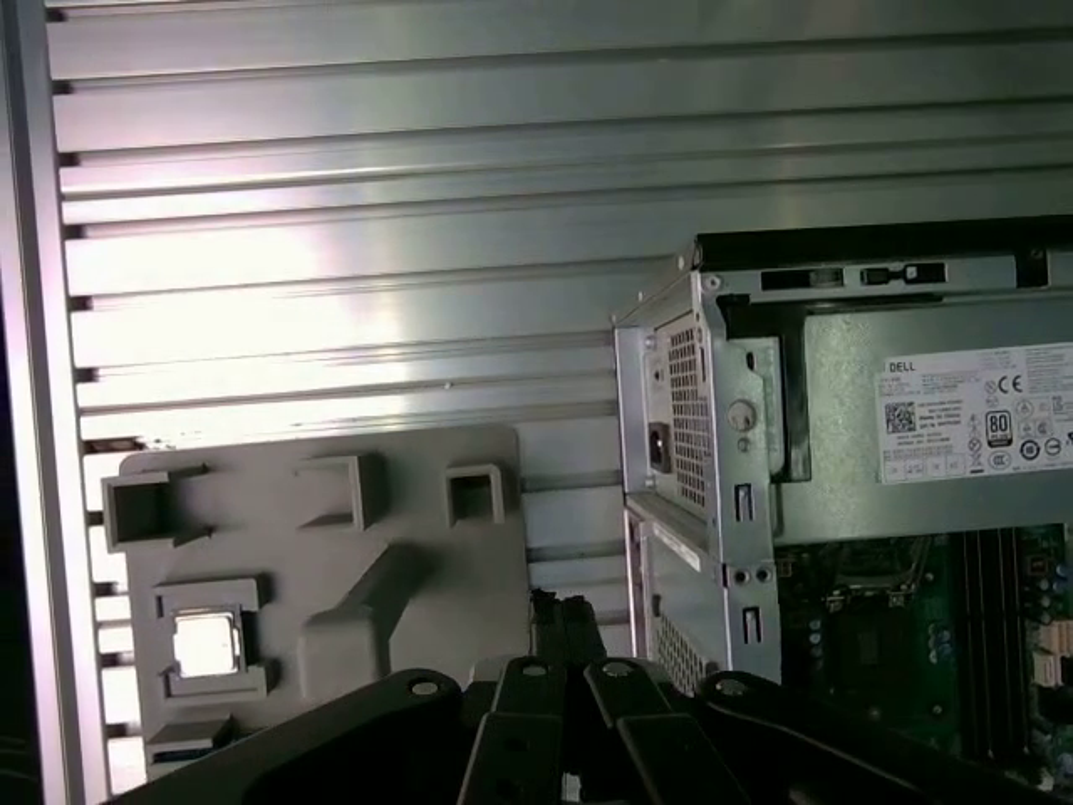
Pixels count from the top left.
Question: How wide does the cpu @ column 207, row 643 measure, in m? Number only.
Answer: 0.03

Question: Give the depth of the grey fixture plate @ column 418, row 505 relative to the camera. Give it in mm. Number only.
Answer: 367

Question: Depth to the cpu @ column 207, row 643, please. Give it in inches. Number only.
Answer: 14

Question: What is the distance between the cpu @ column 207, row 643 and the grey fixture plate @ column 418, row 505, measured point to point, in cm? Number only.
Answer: 13

